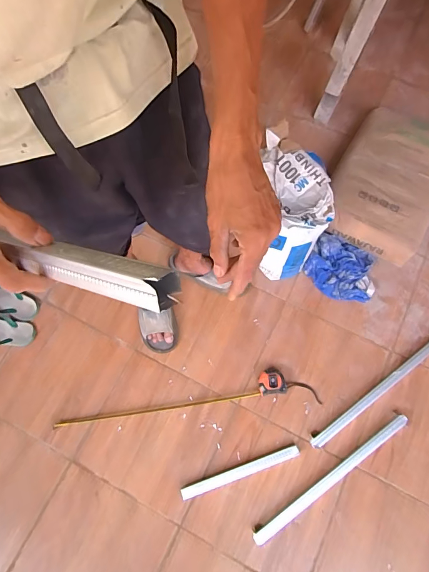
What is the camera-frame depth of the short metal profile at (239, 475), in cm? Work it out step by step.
Opposite edges: (181, 495), (298, 449)
Real size across the line of sight ≈ 39.3 cm
Size in the image = √((298 − 181)² + (495 − 449)²) = 126 px
Focal length ≈ 370 px
Depth = focal length × real size ÷ size in the image = 370 × 39.3 ÷ 126 = 115.4 cm
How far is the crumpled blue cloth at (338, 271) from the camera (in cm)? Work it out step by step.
Opposite edges: (310, 254), (374, 291)
Real size across the line of sight ≈ 27.3 cm
Size in the image = √((374 − 310)² + (291 − 254)²) = 74 px
Depth = focal length × real size ÷ size in the image = 370 × 27.3 ÷ 74 = 136.5 cm
